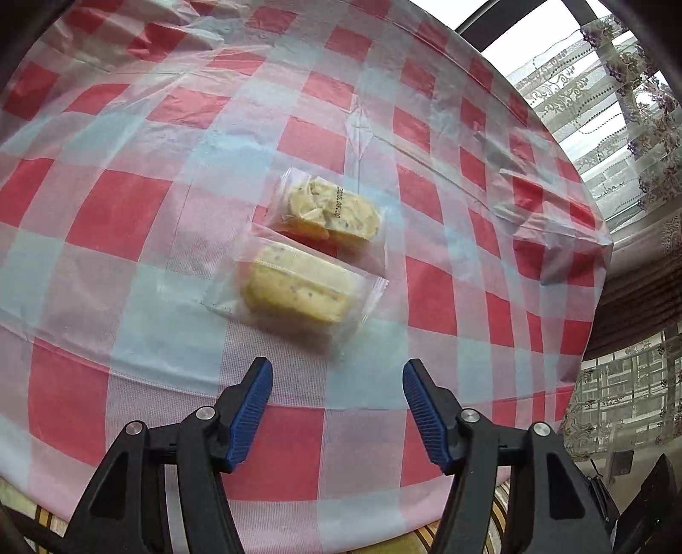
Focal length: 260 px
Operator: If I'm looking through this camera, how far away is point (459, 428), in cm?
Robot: 6.9 centimetres
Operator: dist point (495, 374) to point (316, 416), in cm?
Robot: 18.4 centimetres
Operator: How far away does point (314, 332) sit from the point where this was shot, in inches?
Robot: 5.6 inches
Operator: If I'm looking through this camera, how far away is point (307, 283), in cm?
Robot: 12.9 centimetres
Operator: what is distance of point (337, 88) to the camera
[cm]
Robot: 23.1 centimetres
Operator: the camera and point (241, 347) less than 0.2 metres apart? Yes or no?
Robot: Yes
